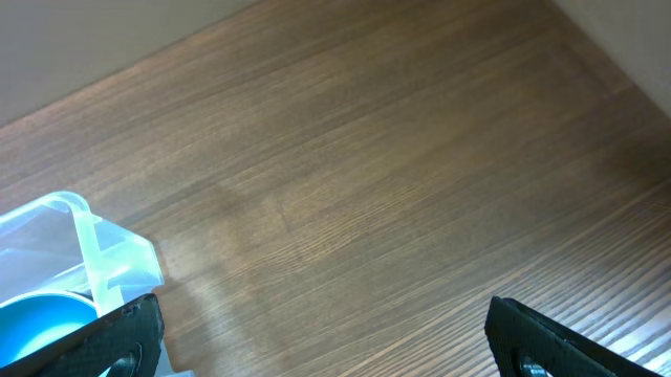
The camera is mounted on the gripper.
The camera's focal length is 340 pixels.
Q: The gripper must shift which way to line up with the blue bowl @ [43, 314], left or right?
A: For the blue bowl, it's left.
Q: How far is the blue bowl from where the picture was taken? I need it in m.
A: Somewhere near 0.353 m.
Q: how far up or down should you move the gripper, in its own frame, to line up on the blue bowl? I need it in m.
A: 0.197 m down.
